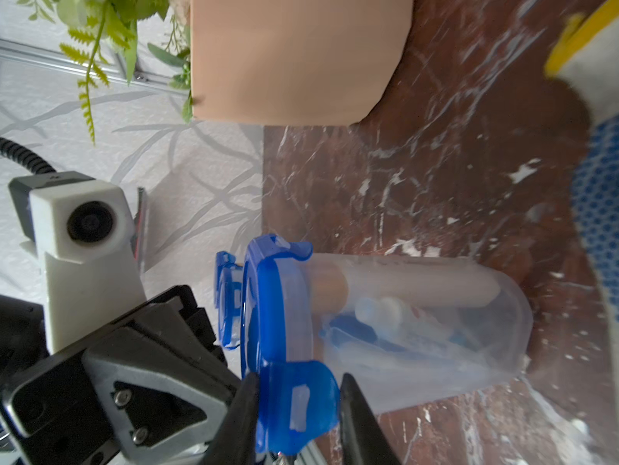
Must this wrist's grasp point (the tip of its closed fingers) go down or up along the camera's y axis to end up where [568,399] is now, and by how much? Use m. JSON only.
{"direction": "down", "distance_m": 0.024}

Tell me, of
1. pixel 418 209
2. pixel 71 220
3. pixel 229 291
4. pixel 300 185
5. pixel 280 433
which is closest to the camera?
pixel 280 433

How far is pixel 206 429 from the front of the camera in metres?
0.11

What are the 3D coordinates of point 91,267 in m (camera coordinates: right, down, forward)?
(-0.114, 0.017, 0.130)

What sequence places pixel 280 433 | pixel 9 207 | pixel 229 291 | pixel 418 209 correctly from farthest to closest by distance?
pixel 9 207, pixel 229 291, pixel 418 209, pixel 280 433

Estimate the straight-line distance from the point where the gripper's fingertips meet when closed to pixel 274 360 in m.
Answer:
0.02

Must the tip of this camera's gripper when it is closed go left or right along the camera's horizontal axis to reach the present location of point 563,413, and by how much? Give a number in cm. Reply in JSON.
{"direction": "right", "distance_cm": 12.8}

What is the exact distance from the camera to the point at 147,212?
2.334ft

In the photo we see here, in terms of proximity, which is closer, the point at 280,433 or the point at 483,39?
the point at 280,433

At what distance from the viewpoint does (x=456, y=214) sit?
0.621 feet

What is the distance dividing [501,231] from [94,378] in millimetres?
230

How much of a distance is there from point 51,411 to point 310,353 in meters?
0.12

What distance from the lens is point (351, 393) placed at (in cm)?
8.1

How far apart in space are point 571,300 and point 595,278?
0.045 feet

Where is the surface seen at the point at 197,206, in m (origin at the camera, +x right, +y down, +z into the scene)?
(-0.351, -0.075, 0.795)

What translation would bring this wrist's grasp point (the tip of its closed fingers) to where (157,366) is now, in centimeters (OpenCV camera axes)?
(-6.4, 0.4, 1.7)

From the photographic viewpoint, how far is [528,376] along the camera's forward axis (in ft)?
0.48

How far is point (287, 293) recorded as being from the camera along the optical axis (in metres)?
0.09

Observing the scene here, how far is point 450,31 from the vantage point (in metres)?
0.20

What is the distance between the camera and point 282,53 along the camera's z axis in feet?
0.68

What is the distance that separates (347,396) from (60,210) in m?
0.14

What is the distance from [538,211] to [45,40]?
1.01 meters

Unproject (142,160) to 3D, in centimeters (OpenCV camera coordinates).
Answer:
(-49.2, -19.6, 74.2)

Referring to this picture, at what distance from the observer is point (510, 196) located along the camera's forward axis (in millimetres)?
158

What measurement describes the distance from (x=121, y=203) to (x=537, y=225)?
0.727ft

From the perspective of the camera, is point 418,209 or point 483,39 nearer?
point 483,39
